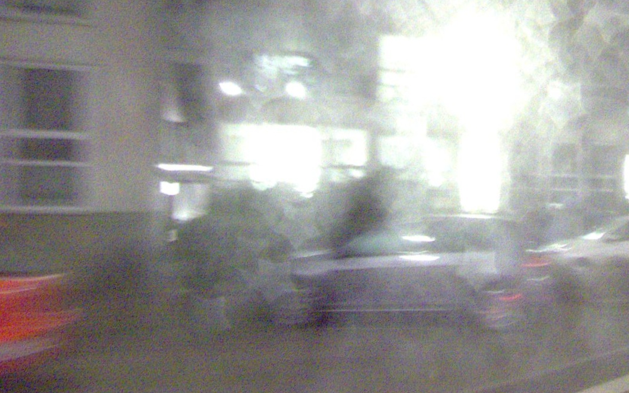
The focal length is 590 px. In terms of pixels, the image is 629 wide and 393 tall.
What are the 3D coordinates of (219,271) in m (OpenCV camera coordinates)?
(-1.74, 1.37, 11.50)

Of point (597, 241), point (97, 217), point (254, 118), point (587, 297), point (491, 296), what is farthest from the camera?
point (254, 118)

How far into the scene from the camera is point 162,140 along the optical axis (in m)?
20.0

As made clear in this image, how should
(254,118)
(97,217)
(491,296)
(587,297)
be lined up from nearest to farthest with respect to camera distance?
(491,296) → (587,297) → (97,217) → (254,118)

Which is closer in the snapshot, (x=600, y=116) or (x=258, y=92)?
(x=258, y=92)

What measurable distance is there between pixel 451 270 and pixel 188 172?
1333 cm

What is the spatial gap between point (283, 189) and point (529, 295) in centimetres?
1165

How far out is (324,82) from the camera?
20.7 metres

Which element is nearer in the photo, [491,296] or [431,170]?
[491,296]

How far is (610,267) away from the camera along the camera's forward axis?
9.53m

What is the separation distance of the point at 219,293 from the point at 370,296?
13.1ft

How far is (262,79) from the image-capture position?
2009 cm

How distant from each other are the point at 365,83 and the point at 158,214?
8.65 meters

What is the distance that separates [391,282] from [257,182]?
1316cm

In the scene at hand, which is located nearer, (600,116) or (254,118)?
(254,118)

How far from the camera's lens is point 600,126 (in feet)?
75.0

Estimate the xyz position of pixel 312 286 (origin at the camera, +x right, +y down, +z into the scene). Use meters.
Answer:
(-0.01, 1.15, 7.85)

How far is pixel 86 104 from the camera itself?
42.1ft

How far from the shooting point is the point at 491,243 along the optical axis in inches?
286

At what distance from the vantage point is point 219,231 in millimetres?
11560

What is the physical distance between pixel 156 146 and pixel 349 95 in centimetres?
648

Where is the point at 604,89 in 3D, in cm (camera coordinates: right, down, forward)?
(1221, -438, 2346)

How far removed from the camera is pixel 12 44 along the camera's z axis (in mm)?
12625
